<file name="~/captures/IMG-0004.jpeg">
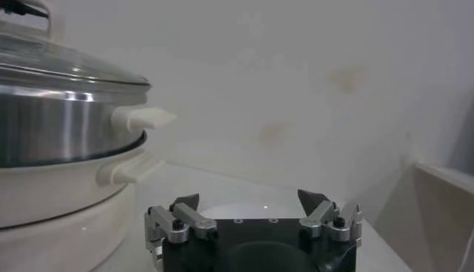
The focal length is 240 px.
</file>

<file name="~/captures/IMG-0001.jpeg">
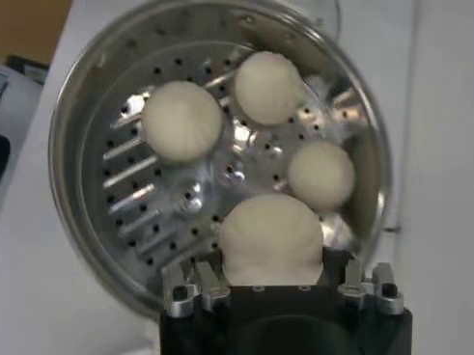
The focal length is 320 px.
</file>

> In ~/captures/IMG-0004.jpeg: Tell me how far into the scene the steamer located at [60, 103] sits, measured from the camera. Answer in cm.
Estimated at 20.4 cm.
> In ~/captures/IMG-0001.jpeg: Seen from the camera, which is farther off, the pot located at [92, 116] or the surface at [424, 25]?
The surface at [424, 25] lies farther out.
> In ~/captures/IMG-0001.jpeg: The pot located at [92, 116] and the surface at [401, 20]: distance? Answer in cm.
Just about 63.9 cm.
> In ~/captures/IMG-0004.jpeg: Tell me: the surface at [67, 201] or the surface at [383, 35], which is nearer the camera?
The surface at [67, 201] is nearer.
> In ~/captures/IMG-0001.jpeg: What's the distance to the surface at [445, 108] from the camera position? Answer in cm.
Close to 53.8 cm.
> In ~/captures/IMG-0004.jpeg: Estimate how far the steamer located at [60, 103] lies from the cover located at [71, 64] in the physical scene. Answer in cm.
It comes to 4.1 cm.
